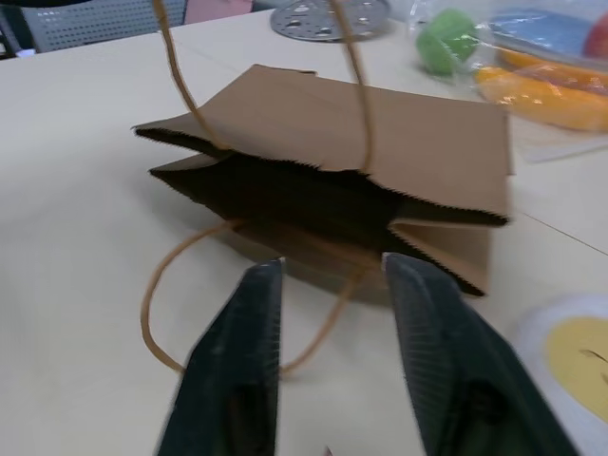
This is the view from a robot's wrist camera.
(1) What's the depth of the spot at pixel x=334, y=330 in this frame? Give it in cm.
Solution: 19.8 centimetres
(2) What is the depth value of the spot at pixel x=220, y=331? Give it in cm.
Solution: 6.8 centimetres
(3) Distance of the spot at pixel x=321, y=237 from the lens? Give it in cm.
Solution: 22.5 centimetres
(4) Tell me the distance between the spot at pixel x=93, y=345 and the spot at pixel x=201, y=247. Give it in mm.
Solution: 82 millimetres
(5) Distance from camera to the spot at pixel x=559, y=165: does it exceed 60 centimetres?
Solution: nope
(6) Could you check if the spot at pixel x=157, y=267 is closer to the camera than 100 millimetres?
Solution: nope
